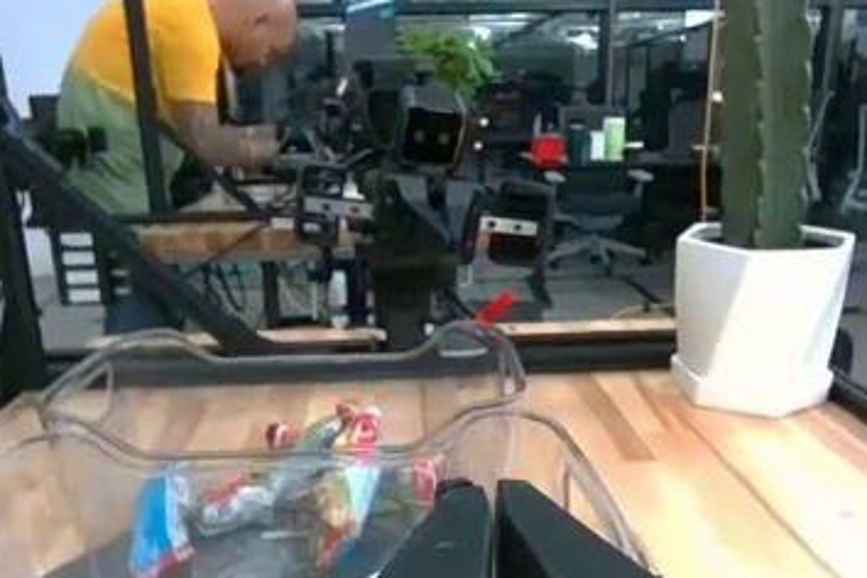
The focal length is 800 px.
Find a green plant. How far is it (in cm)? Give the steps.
Position in the image: (762, 37)
Opposite edges: (723, 100), (806, 100)
Apparent size = 806 − 723 = 83 px
Actual size ≈ 6.1 cm
Depth = focal length × actual size ÷ apparent size = 800 × 6.1 ÷ 83 = 58.8 cm
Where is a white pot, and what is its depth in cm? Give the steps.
Position in the image: (758, 302)
Opposite edges: (757, 412), (765, 251)
Apparent size = √((765 − 757)² + (412 − 251)²) = 161 px
Actual size ≈ 13.3 cm
Depth = focal length × actual size ÷ apparent size = 800 × 13.3 ÷ 161 = 66.1 cm
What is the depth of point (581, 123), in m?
4.149
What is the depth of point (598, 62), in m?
4.588
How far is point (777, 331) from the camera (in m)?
0.626
